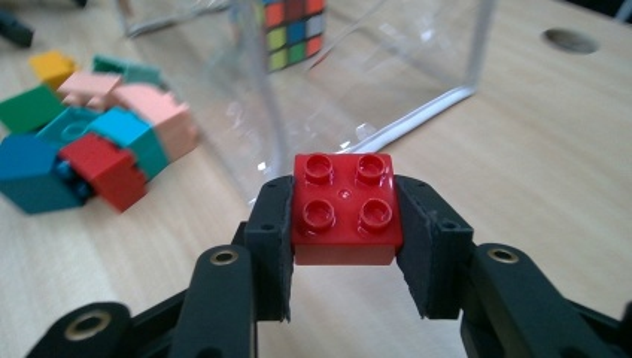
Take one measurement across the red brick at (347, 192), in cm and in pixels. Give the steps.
True span ≈ 3.7 cm
Opposite edges: (347, 154), (347, 264)
Span in pixels = 264 - 154 = 110 px
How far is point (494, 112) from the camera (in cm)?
24.7
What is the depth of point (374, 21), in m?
0.331
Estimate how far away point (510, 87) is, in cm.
26.8
